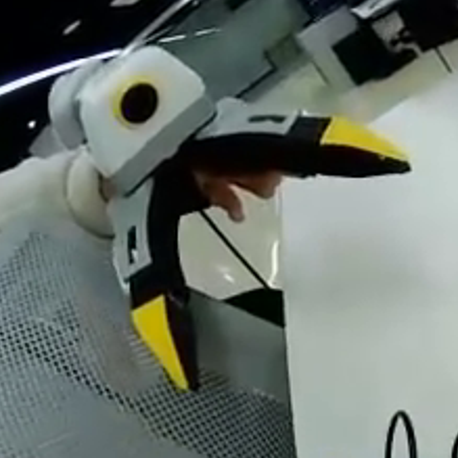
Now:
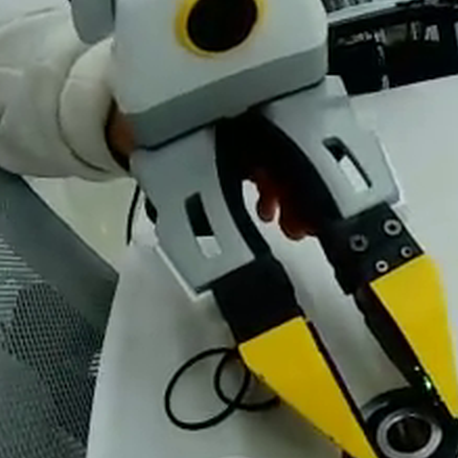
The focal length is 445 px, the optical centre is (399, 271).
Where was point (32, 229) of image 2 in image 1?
hidden
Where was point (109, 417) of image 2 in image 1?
out of view
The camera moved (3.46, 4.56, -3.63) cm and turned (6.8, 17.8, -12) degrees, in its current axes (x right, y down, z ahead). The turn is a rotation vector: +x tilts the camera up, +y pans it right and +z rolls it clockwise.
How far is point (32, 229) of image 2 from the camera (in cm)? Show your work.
Same point in image 1: hidden, so can't triangulate
Estimated depth ≈ 22.2 cm
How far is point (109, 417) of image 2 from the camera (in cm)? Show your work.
Same point in image 1: out of view, so can't triangulate
Estimated depth ≈ 16.7 cm
